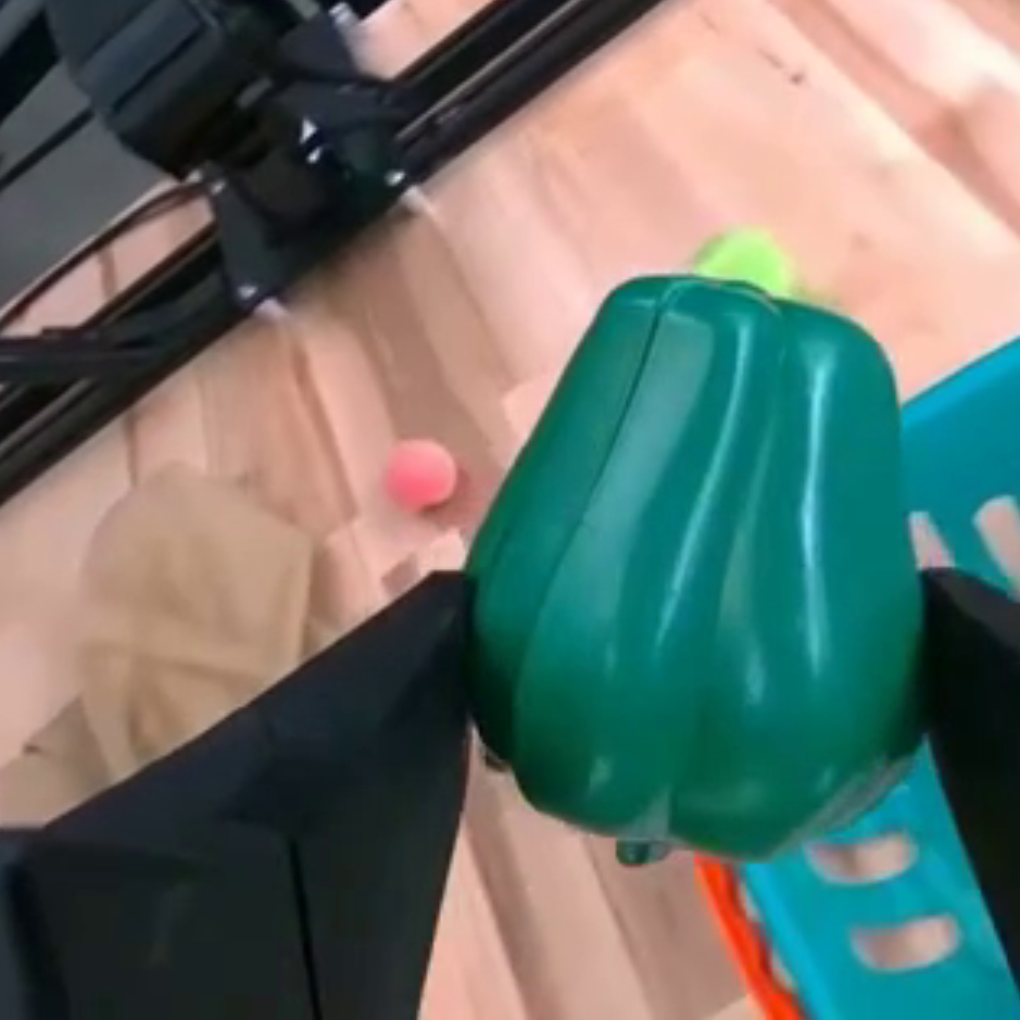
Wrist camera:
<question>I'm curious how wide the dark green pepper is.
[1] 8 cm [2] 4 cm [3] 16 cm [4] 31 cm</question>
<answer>[2] 4 cm</answer>
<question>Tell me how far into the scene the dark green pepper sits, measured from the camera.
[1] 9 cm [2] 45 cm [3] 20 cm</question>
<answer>[1] 9 cm</answer>
